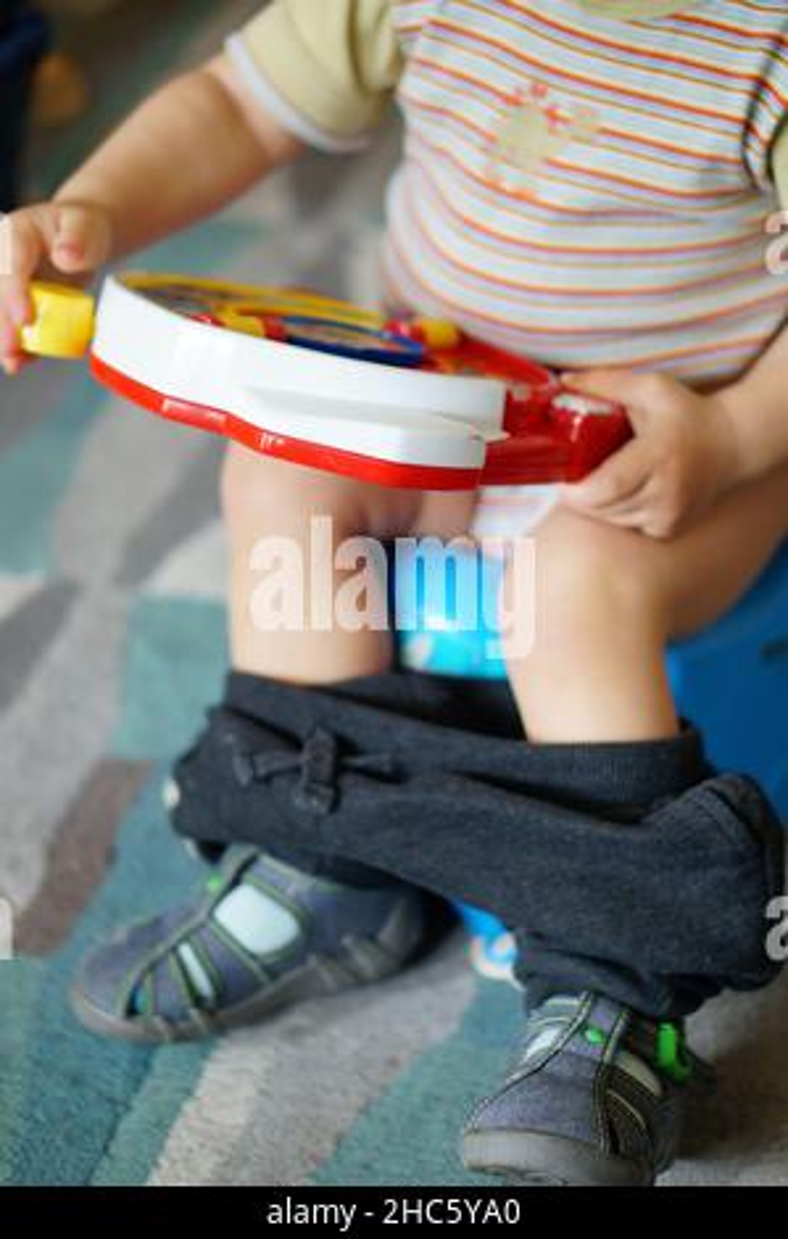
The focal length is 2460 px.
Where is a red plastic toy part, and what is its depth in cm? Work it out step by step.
Position in the image: (346, 388)
Opposite edges: (98, 330), (625, 441)
Span in pixels = sqrt((625 - 98)^2 + (441 - 330)^2) = 539 px
Physical span ≈ 18.4 cm
Depth = focal length * physical span / span in pixels = 2460 * 18.4 / 539 = 84.0 cm
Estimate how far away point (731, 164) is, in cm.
91.6
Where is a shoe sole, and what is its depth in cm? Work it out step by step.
Position in the image: (278, 992)
Opposite edges: (90, 1032), (420, 939)
Span in pixels = sqrt((420 - 90)^2 + (1032 - 939)^2) = 343 px
Physical span ≈ 13.4 cm
Depth = focal length * physical span / span in pixels = 2460 * 13.4 / 343 = 96.1 cm
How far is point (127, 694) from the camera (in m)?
1.131
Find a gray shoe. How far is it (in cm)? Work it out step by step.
Position in the image: (235, 976)
Opposite edges: (72, 1000), (422, 905)
Span in pixels = sqrt((422 - 72)^2 + (1000 - 905)^2) = 363 px
Physical span ≈ 14.1 cm
Depth = focal length * physical span / span in pixels = 2460 * 14.1 / 363 = 95.6 cm
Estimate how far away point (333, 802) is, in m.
0.921
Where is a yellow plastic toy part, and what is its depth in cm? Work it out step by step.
Position in the image: (59, 322)
Opposite edges: (46, 354), (72, 288)
Span in pixels = sqrt((72 - 46)^2 + (354 - 288)^2) = 71 px
Physical span ≈ 2.6 cm
Depth = focal length * physical span / span in pixels = 2460 * 2.6 / 71 = 90.1 cm
